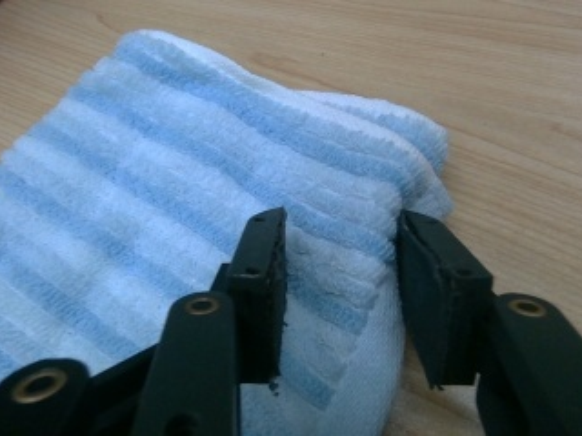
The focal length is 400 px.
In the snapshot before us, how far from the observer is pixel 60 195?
0.12 metres

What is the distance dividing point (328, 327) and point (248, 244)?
0.03m

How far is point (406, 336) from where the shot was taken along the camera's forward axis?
9.2 cm

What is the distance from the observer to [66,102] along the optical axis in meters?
0.14

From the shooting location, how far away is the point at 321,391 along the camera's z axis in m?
0.09

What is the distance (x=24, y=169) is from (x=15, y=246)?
1.03 inches

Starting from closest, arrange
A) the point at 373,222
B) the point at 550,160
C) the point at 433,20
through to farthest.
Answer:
the point at 373,222
the point at 550,160
the point at 433,20

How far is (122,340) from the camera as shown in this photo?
0.311ft

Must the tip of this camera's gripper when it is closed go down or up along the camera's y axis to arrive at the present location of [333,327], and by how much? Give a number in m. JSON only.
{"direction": "down", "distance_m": 0.019}

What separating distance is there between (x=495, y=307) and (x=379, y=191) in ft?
0.15

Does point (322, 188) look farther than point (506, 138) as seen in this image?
No

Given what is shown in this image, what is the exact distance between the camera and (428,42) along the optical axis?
0.505 ft

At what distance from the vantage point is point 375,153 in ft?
0.35

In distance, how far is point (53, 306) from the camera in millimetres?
101

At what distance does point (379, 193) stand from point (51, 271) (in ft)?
0.29

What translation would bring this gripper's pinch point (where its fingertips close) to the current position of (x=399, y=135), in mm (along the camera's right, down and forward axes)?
(17, -30, 0)

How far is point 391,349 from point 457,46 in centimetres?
12.4

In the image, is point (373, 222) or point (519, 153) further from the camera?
point (519, 153)

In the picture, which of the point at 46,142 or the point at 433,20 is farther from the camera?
the point at 433,20

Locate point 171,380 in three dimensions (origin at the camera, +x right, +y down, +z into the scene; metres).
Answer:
(-0.015, 0.021, 0.051)

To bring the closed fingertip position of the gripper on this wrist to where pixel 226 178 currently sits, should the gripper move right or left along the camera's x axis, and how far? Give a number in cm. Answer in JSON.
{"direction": "left", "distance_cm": 3.2}

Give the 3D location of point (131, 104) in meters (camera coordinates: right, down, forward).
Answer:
(-0.051, -0.036, 0.128)

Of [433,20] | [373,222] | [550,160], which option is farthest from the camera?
[433,20]

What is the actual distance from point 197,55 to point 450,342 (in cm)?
11.0

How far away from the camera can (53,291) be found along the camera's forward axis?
10.3 centimetres

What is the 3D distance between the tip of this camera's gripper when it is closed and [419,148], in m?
0.04

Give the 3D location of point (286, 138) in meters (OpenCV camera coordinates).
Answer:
(-0.001, -0.023, 0.116)
